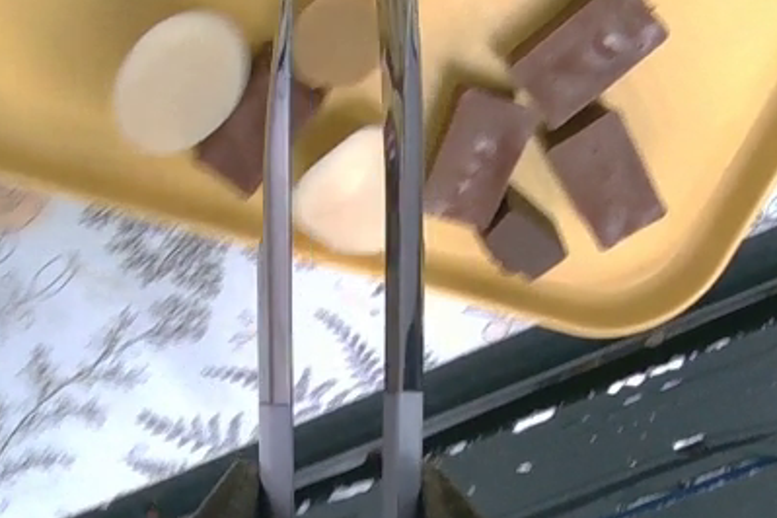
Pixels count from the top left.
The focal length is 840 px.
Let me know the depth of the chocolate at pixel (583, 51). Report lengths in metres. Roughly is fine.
0.21 metres
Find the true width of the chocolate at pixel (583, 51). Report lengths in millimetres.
21 millimetres
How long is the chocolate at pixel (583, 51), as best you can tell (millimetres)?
34 millimetres
